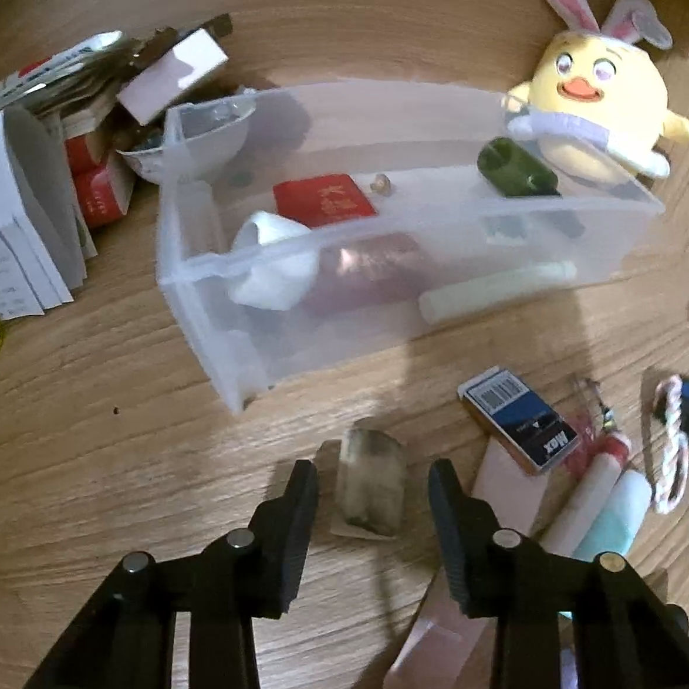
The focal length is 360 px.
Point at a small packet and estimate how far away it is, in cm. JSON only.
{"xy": [372, 490], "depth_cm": 12.0}
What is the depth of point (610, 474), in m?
0.126
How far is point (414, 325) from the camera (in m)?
0.157
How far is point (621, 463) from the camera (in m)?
0.129
